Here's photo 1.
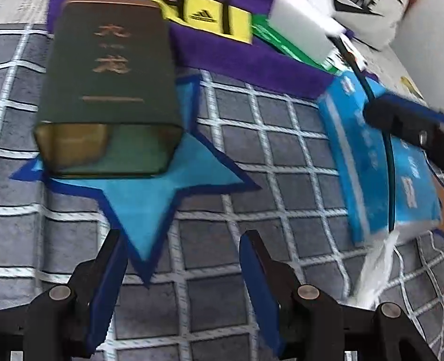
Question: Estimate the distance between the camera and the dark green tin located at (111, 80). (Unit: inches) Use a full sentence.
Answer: The z-distance from the camera to the dark green tin located at (111, 80) is 5.4 inches.

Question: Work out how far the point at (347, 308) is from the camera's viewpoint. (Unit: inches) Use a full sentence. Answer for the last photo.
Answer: From the lens, the point at (347, 308) is about 3.1 inches away.

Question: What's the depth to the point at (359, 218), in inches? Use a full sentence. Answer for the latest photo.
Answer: The camera is separated from the point at (359, 218) by 8.8 inches.

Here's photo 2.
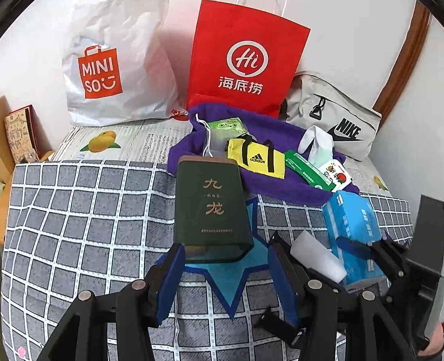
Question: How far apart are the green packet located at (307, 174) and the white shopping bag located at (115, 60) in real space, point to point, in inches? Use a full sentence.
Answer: The distance separating the green packet located at (307, 174) and the white shopping bag located at (115, 60) is roughly 16.1 inches.

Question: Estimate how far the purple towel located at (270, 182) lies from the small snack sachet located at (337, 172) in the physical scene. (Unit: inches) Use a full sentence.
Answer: distance from the small snack sachet located at (337, 172) to the purple towel located at (270, 182) is roughly 6.9 inches

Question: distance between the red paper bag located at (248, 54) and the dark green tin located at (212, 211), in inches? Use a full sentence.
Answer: The segment joining the red paper bag located at (248, 54) and the dark green tin located at (212, 211) has a length of 12.9 inches.

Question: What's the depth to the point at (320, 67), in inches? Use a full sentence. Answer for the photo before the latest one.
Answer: The point at (320, 67) appears at a camera distance of 12.3 inches.

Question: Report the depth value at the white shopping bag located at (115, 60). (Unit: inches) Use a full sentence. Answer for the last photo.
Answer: The depth of the white shopping bag located at (115, 60) is 9.1 inches.

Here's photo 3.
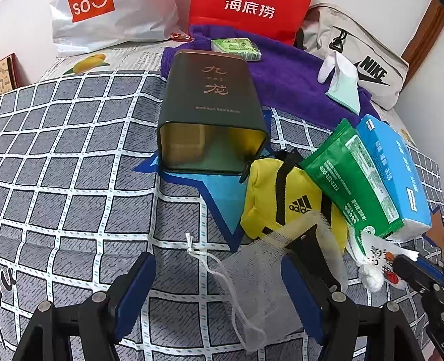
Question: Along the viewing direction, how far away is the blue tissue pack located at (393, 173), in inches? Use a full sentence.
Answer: The estimated depth of the blue tissue pack located at (393, 173) from the camera is 6.7 inches.

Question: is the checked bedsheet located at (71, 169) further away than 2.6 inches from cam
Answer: yes

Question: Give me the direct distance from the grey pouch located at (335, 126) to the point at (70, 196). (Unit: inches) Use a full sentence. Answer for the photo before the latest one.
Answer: The distance separating the grey pouch located at (335, 126) and the point at (70, 196) is roughly 23.0 inches.

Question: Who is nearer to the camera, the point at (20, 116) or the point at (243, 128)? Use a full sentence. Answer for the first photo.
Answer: Of the point at (20, 116) and the point at (243, 128), the shallower in depth is the point at (20, 116).

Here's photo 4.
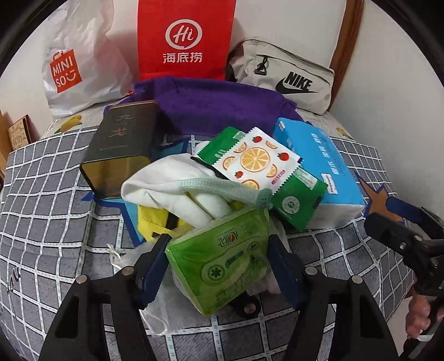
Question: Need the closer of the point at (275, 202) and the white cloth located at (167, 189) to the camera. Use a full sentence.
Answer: In the comparison between the point at (275, 202) and the white cloth located at (167, 189), the closer to the camera is the white cloth located at (167, 189).

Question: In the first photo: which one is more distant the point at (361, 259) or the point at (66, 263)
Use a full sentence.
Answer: Checking the point at (361, 259) against the point at (66, 263), the farther from the camera turns out to be the point at (361, 259).

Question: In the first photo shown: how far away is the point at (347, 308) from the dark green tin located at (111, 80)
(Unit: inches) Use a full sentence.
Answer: The 3D distance between the dark green tin located at (111, 80) and the point at (347, 308) comes to 5.7 inches.

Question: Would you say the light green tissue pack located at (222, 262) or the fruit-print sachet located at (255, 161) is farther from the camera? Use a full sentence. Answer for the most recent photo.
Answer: Of the pair the light green tissue pack located at (222, 262) and the fruit-print sachet located at (255, 161), the one farther out is the fruit-print sachet.

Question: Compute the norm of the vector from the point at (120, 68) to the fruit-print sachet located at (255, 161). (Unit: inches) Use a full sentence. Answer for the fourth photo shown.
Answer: The Euclidean distance from the point at (120, 68) to the fruit-print sachet located at (255, 161) measures 15.7 inches.

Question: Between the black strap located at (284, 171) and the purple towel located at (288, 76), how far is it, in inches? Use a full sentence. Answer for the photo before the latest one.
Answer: The 3D distance between the purple towel located at (288, 76) and the black strap located at (284, 171) comes to 9.4 inches.

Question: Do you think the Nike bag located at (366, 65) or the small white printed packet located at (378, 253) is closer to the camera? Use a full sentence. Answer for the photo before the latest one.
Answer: Measured from the camera, the closer of the Nike bag located at (366, 65) and the small white printed packet located at (378, 253) is the small white printed packet.

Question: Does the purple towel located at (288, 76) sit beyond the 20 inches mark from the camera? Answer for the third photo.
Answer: no

